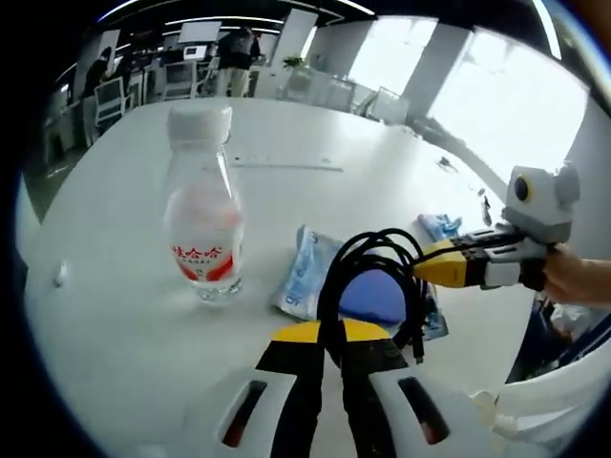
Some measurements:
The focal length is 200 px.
**Question:** distance from camera to the point at <190, 224>? [cm] Answer in JSON.
**Answer:** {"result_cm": 9.0}

**Question:** The point at <454, 179> or the point at <216, 372>, which one's closer? Answer in JSON.
**Answer:** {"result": "point at <216, 372>"}

**Question:** I want to know how far the point at <381, 343> is from the point at <454, 179>. [cm] Answer in JSON.
**Answer:** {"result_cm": 100.2}

**Question:** distance from camera to the point at <342, 74>? [cm] Answer in JSON.
**Answer:** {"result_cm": 349.9}

